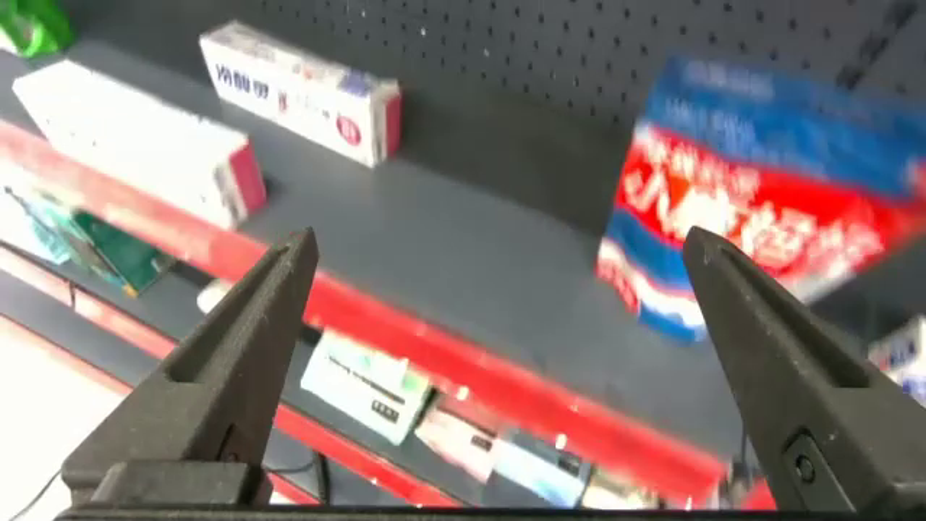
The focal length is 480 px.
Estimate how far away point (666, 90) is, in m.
0.231
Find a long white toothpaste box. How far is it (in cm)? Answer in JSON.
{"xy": [175, 154], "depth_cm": 32.3}
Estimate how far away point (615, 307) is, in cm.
34.4
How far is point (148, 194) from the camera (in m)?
0.371
